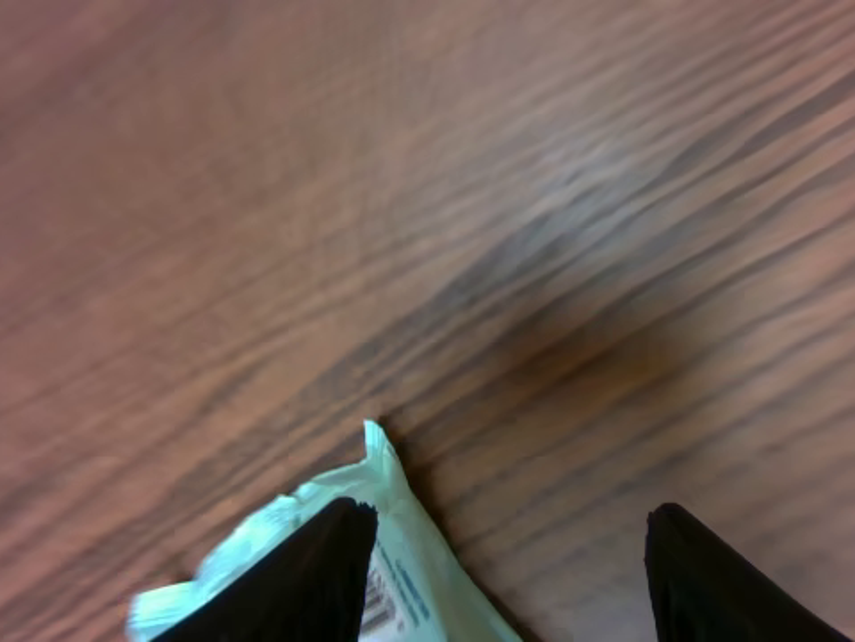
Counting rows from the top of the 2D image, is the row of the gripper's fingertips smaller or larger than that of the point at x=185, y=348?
larger

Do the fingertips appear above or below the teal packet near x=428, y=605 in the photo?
above

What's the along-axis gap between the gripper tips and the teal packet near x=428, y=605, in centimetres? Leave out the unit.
2.5

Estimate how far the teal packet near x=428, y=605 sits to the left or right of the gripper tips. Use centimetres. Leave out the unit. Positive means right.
-2.0

